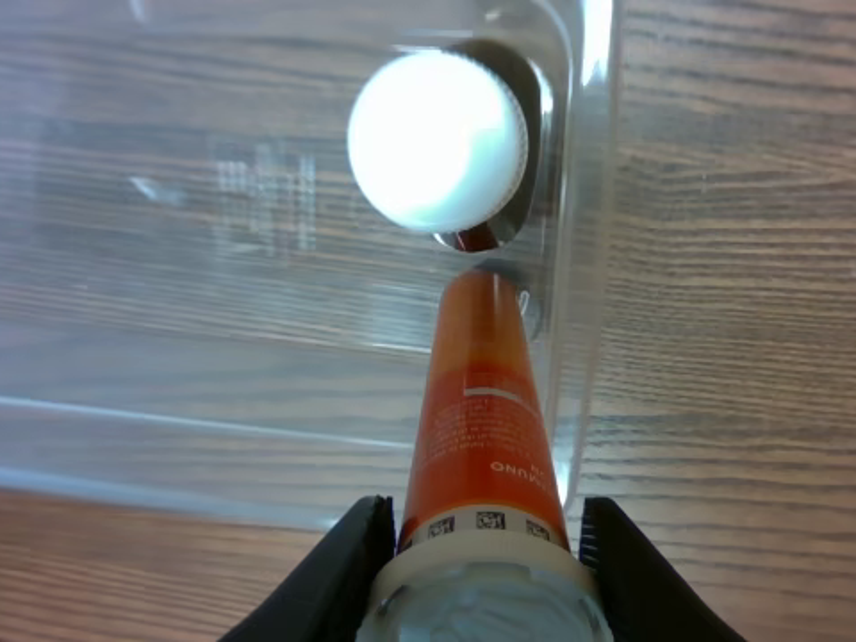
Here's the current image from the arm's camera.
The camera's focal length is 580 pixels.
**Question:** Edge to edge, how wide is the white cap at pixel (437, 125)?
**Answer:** 3.1 cm.

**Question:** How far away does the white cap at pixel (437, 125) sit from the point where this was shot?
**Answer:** 9.6 cm.

